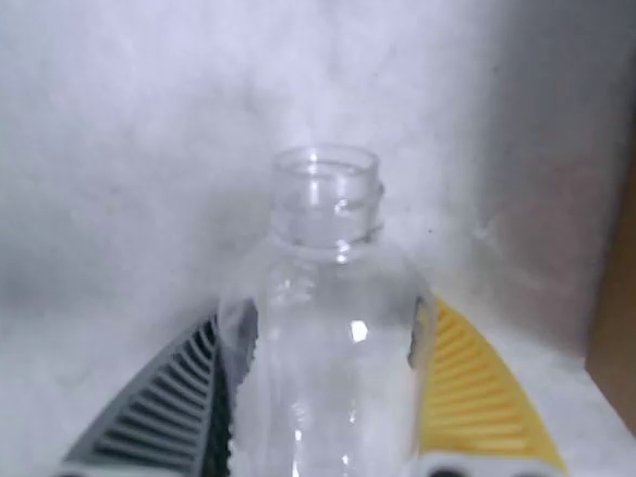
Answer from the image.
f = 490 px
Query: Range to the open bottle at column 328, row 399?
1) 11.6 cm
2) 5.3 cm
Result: 1
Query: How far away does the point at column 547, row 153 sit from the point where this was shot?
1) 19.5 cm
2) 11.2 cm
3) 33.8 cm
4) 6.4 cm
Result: 2
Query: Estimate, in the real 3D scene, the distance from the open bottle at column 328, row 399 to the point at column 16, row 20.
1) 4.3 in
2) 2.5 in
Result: 1
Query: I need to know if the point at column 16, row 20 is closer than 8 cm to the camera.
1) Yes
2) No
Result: 2
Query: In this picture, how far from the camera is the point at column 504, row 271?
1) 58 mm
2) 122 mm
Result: 2
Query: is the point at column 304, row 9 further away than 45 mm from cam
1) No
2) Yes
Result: 2
